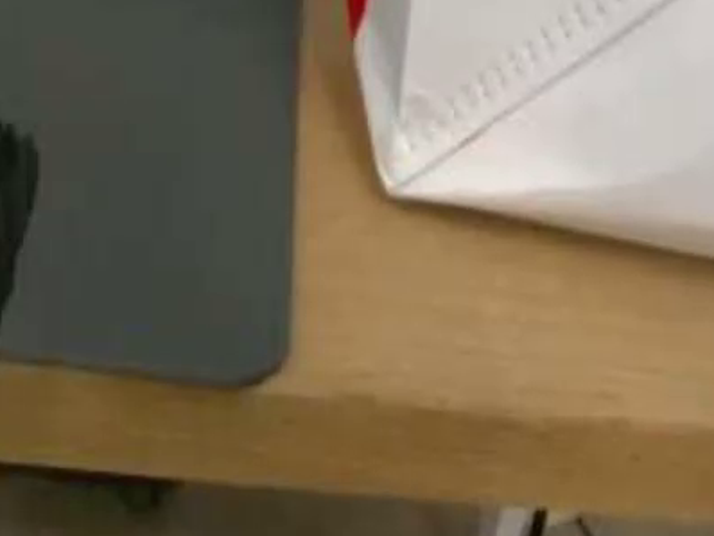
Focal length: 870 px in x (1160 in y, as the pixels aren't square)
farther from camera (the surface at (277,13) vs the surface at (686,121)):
The surface at (277,13).
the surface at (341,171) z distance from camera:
24cm.
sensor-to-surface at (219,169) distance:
24cm.
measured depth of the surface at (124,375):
18cm.
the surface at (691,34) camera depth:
20cm.
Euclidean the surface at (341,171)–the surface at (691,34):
9cm.
